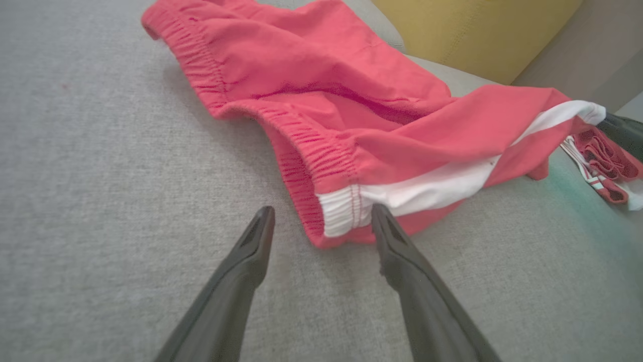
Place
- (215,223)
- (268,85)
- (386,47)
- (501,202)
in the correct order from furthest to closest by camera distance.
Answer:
(386,47) → (501,202) → (268,85) → (215,223)

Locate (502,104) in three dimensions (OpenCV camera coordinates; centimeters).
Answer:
(14.7, -7.2, 19.6)

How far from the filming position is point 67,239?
0.299 ft

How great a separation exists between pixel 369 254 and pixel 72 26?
264mm

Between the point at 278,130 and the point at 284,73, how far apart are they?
0.051 metres

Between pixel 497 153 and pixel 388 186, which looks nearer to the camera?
pixel 388 186

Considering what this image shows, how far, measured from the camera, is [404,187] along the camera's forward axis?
11.5cm

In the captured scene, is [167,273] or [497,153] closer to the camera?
[167,273]

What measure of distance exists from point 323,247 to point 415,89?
173mm

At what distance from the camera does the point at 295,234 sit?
12.2 cm

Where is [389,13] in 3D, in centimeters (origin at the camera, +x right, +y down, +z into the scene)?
(19.1, -50.3, 67.9)

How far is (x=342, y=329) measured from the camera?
4.23 inches

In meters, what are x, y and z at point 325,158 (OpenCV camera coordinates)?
(0.001, -0.013, 0.096)

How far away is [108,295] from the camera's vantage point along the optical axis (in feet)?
0.284

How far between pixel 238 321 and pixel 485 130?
0.191m

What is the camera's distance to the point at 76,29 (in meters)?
0.166

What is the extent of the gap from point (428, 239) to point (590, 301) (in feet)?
0.494

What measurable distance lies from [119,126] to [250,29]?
0.086 meters

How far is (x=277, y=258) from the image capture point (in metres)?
0.114

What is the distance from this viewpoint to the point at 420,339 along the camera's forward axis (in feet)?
0.210

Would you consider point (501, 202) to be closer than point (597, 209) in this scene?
Yes

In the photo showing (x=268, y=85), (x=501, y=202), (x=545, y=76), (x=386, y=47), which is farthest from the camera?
(x=545, y=76)

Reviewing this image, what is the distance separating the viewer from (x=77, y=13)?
0.182m
